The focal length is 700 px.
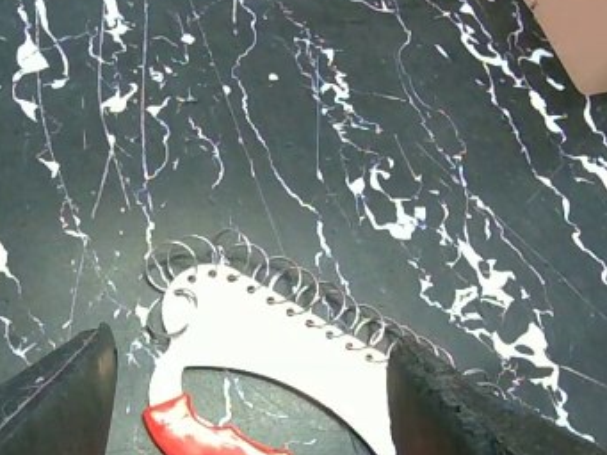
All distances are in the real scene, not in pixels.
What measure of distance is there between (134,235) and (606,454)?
252 millimetres

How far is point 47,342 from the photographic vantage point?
0.281 m

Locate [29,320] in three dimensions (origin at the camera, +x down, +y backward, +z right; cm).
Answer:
(3.9, -28.3, -11.4)

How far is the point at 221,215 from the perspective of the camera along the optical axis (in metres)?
0.326

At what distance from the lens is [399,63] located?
1.288 ft

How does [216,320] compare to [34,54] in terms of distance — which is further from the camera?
[34,54]

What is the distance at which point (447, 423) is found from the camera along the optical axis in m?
0.099

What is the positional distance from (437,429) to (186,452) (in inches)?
7.48

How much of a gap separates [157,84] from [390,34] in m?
0.137

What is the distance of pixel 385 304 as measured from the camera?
1.068 ft

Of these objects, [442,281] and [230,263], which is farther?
[442,281]

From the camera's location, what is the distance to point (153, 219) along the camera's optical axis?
31.6 cm

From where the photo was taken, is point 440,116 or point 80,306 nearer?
point 80,306

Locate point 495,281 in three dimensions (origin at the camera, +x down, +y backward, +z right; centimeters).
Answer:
(2.7, -34.5, 9.3)

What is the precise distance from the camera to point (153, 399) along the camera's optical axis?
0.281m

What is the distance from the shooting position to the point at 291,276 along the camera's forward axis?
0.320 m

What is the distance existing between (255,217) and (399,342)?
8.8 centimetres

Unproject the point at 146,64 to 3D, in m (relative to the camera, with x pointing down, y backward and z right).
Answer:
(-0.082, -0.353, -0.080)

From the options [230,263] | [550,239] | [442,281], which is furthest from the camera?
[550,239]

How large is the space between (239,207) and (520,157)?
158 millimetres

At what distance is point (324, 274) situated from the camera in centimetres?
32.5

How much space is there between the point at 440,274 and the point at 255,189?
0.098 metres

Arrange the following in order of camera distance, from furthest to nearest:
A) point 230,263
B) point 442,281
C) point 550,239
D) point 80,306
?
point 550,239 → point 442,281 → point 230,263 → point 80,306
